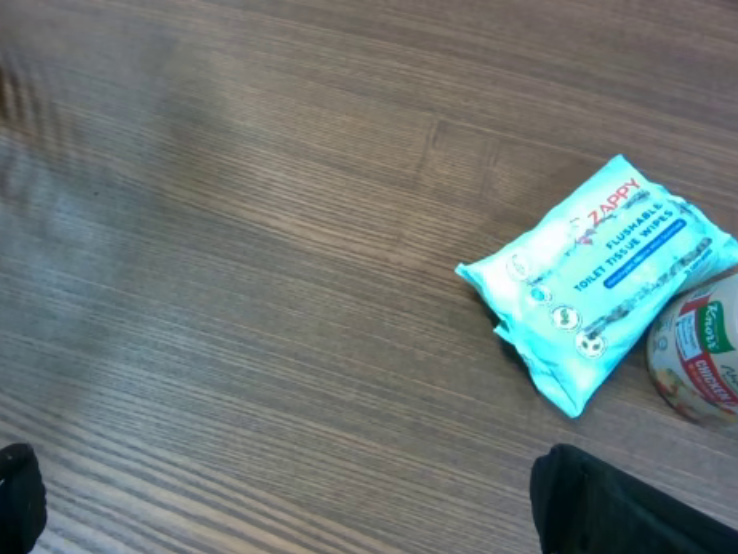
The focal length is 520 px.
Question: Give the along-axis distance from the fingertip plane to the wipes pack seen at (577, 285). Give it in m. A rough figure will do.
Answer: 0.15

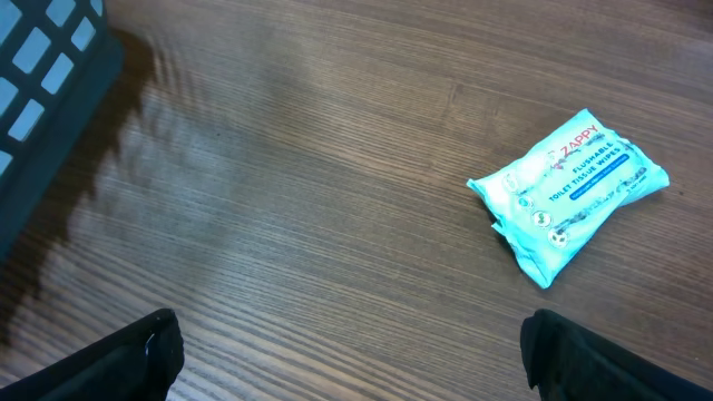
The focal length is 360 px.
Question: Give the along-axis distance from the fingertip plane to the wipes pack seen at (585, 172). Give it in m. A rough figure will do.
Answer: 0.16

